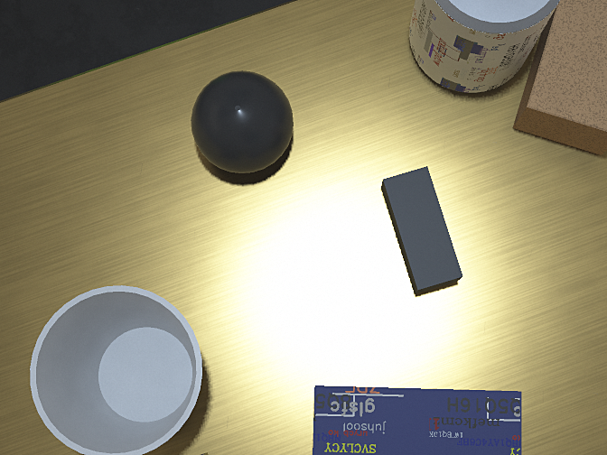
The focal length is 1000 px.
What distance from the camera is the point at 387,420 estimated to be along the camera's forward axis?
56.3 centimetres

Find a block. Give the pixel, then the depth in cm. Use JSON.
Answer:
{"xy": [421, 230], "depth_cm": 57.0}

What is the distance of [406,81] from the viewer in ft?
2.001

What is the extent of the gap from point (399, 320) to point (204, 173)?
0.146 metres

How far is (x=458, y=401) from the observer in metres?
0.563

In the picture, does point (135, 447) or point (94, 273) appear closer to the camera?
point (135, 447)

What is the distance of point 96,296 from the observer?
0.513m

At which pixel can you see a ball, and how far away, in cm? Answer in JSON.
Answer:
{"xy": [242, 122], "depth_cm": 54.9}

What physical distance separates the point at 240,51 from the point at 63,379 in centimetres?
22.4

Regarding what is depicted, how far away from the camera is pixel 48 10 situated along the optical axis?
1539mm

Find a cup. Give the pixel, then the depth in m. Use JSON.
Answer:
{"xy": [116, 372], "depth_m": 0.582}

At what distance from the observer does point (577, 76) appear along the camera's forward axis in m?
0.560

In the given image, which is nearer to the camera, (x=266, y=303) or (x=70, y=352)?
(x=70, y=352)

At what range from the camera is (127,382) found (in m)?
0.581

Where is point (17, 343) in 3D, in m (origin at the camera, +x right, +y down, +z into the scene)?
(-0.167, 0.068, 0.591)

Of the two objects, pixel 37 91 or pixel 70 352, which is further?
pixel 37 91

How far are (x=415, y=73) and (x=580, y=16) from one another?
10.3 centimetres

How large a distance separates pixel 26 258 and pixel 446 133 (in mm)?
262

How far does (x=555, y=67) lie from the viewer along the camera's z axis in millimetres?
561

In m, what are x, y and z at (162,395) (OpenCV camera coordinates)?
(-0.081, 0.097, 0.579)
